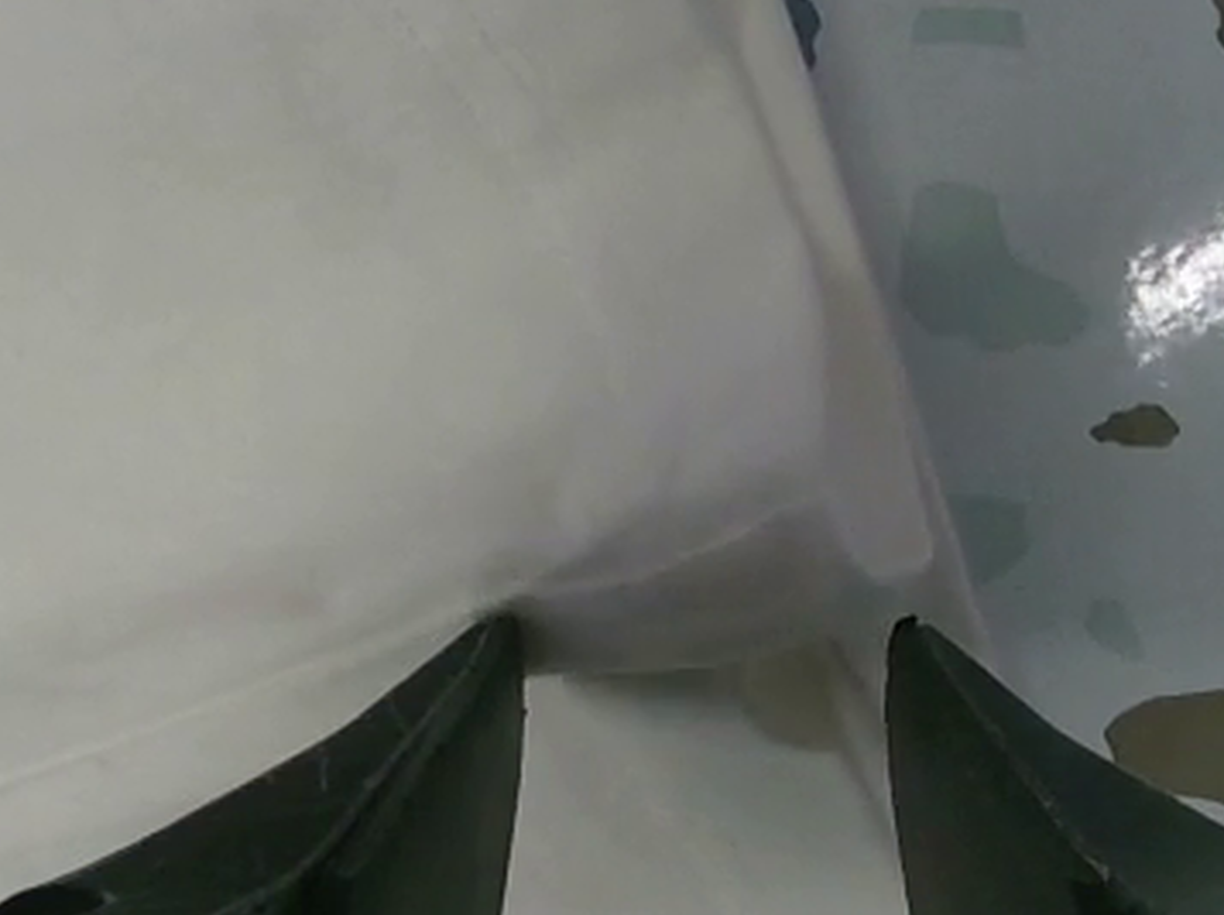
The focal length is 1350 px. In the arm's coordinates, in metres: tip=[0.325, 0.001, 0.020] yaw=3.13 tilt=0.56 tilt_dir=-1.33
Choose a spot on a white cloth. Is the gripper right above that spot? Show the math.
White cloth: pixel (231, 227)
Where the gripper would land: (708, 639)
Gap right in the image ≈ -0.051 m
Gap up in the image ≈ 0.046 m
Image right, in the arm's axes = (cos(yaw), sin(yaw)) = (cos(3.13), sin(3.13)) = (-1.000, 0.012)
Image up, in the arm's axes = (-sin(yaw), cos(yaw)) = (-0.012, -1.000)
Move = gap right × image right + gap up × image up = -0.051 × (-1.000, 0.012) + 0.046 × (-0.012, -1.000) = (0.050, -0.047) m
New position = tip + move = (0.325, 0.001) + (0.050, -0.047) = (0.375, -0.046) m
Length of the move = √(0.050² + (-0.047)²) = 0.069 m
Lined up (within 0.02 m)? 0.069 ≥ 0.02, so no
